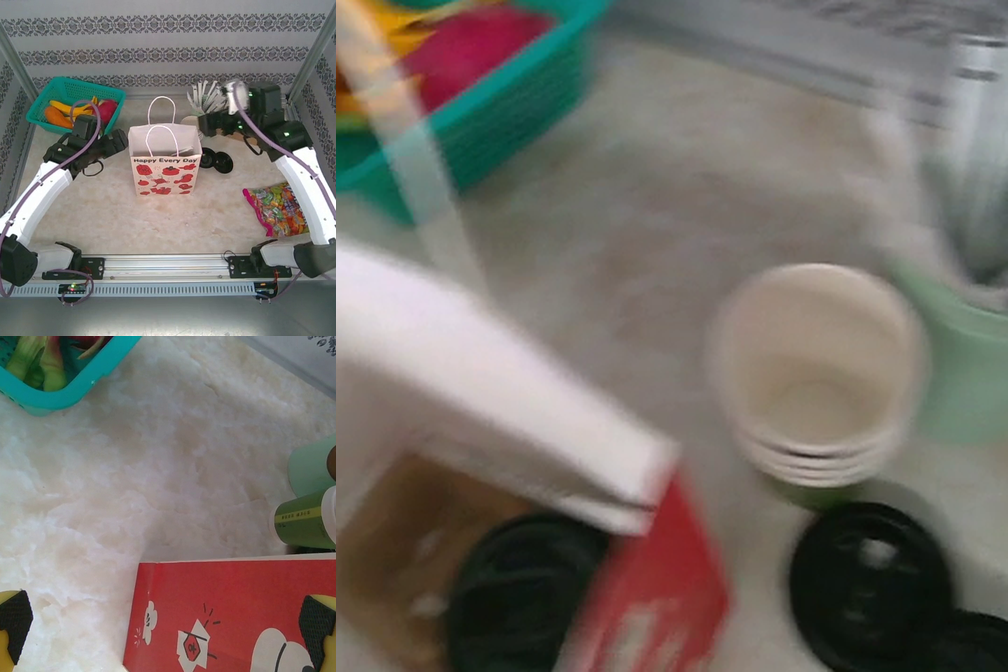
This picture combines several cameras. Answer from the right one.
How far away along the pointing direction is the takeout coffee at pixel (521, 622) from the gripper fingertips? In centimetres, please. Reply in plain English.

Looking down the gripper's axis, the fingertips are behind the takeout coffee at pixel (521, 622) by 14.4 cm.

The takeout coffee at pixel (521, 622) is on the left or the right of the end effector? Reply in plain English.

To grasp the takeout coffee at pixel (521, 622), the jaws have to slide left.

